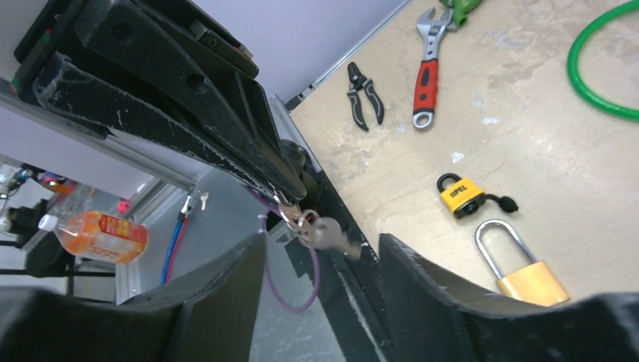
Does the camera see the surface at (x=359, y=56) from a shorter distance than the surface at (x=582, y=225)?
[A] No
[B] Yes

A

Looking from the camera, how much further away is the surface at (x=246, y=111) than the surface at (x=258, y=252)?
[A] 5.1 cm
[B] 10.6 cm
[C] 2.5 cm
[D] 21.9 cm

A

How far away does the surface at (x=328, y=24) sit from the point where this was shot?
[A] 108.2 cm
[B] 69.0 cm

B

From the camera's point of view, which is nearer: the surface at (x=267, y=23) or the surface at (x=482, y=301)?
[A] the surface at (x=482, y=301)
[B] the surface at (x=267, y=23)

A

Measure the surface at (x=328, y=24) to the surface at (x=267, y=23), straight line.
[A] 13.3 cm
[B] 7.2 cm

A

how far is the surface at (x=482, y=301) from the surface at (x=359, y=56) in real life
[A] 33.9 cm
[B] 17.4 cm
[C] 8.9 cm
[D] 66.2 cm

D

